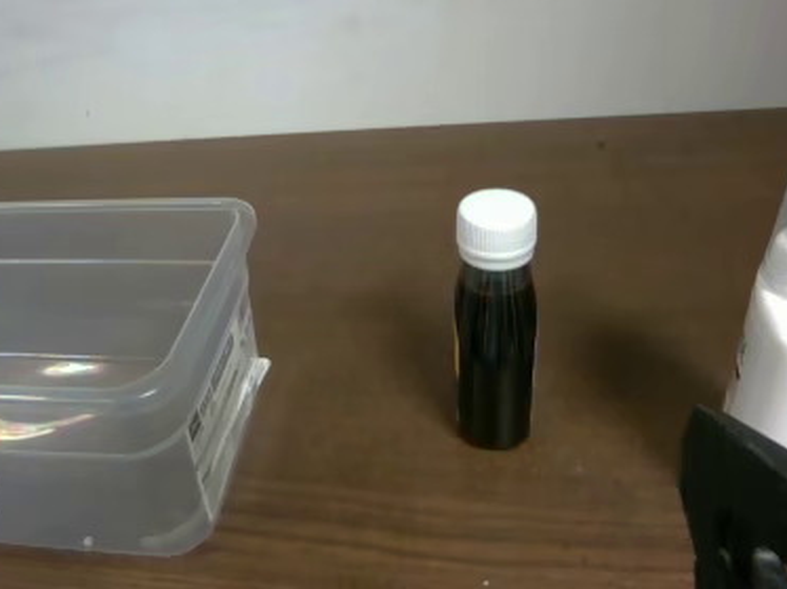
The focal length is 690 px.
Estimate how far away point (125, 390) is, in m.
0.228
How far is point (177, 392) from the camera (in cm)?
23.2
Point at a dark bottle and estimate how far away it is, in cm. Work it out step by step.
Location: (499, 219)
Edge pixels: (455, 319), (535, 319)
Size in the image = 535 - 455 = 80 px
Real size ≈ 3.1 cm
Distance from the camera = focal length × real size / size in the image = 690 × 3.1 / 80 = 26.7 cm
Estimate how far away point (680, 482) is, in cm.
8.7
